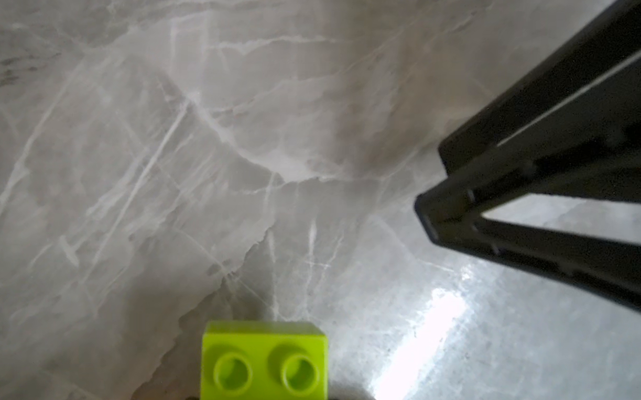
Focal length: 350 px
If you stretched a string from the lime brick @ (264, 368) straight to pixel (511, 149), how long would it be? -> 7.1 cm
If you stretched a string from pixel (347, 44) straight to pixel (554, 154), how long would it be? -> 8.8 cm
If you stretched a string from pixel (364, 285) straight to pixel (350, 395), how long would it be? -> 3.7 cm
